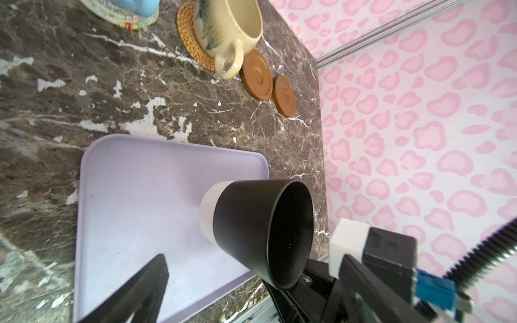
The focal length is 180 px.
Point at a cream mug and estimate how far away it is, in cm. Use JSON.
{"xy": [227, 20], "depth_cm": 24.8}
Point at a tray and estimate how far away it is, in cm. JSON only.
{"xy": [146, 181], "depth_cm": 22.9}
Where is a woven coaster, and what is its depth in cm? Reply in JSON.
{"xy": [185, 11], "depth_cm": 29.8}
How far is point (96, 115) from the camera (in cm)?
20.1
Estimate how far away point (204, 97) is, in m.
0.313
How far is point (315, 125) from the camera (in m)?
0.683
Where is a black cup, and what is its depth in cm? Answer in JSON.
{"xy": [255, 216], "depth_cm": 14.4}
